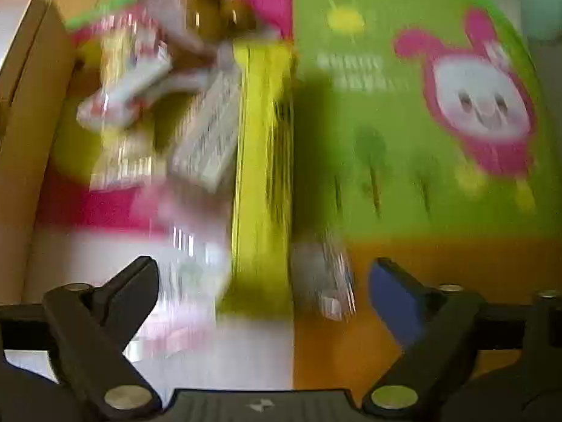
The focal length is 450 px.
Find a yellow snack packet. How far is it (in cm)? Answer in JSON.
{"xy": [260, 291], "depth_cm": 18.8}
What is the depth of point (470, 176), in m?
0.23
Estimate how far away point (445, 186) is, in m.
0.23
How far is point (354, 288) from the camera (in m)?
0.21
